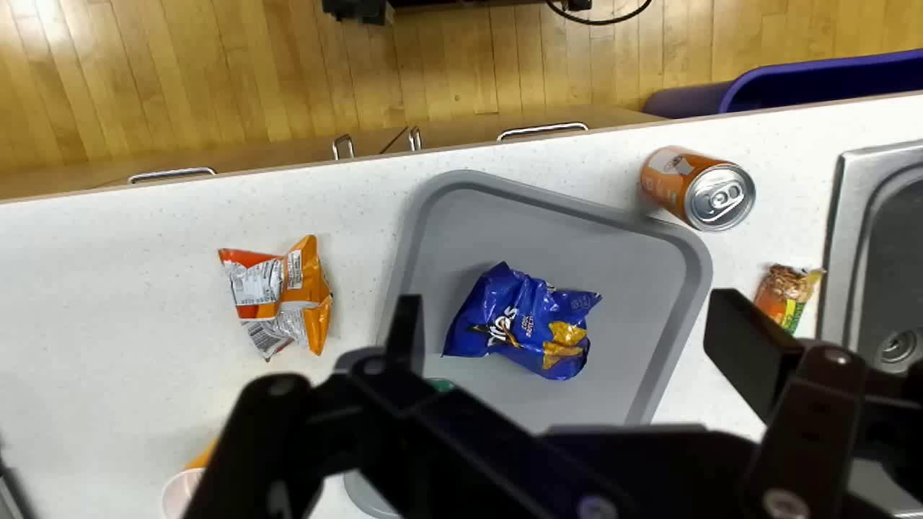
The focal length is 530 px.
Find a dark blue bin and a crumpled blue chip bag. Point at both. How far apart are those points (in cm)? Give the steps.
Dark blue bin: at (792, 82), depth ≈ 99.7 cm
Crumpled blue chip bag: at (520, 323), depth ≈ 50.1 cm
Offset in the image plane ≈ 69.0 cm
Depth offset = 99.7 − 50.1 = 49.6 cm
Distance = √(offset in the image plane² + depth offset²) = √(69.0² + 49.6²) = 85.0 cm
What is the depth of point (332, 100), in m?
1.342
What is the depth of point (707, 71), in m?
1.383
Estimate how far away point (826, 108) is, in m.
0.479
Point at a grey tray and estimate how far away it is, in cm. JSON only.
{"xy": [461, 237], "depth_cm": 51.5}
